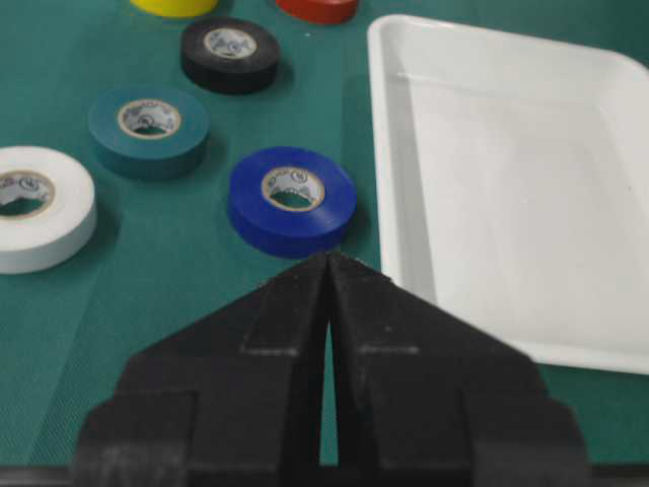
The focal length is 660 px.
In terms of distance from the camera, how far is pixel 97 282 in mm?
330

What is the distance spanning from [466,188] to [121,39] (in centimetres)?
26.4

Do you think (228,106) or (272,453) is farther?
(228,106)

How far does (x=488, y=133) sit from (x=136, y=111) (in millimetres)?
243

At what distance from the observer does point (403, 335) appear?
9.0 centimetres

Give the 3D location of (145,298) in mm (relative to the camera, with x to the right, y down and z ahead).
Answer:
(-87, 23, 329)

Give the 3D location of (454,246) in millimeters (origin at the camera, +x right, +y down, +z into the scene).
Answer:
(80, -4, 390)

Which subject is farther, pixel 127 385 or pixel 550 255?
pixel 550 255

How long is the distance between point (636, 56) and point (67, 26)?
0.479 meters

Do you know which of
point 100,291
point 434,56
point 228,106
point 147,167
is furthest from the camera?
point 434,56

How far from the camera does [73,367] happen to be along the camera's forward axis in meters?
0.298

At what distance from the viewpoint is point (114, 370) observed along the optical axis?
30.1 centimetres

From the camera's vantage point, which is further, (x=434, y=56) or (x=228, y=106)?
(x=434, y=56)

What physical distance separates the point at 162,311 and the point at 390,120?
0.718 ft

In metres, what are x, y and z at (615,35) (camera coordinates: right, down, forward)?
(0.274, -0.202, 0.611)

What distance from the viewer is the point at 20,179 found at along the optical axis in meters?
0.344

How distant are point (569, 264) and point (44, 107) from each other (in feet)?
1.102

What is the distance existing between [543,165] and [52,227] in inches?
12.61

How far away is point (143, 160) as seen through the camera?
0.369m

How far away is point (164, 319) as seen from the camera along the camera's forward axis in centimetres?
32.3

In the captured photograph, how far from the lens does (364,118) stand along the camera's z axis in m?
0.458

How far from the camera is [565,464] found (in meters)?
0.066

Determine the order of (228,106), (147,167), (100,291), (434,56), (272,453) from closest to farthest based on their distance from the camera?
(272,453)
(100,291)
(147,167)
(228,106)
(434,56)
